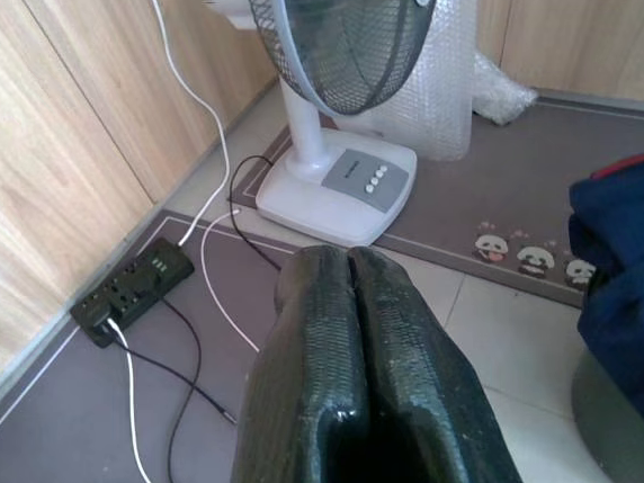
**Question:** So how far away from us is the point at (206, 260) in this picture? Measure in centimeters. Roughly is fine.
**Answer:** 80 cm

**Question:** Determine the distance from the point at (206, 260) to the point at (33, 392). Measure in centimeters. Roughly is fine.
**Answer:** 33 cm

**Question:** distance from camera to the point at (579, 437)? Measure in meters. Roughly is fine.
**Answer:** 0.55 m

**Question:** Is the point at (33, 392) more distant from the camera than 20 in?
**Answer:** yes

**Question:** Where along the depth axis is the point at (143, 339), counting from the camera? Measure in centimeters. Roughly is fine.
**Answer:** 72 cm

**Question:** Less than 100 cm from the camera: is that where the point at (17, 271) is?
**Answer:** yes

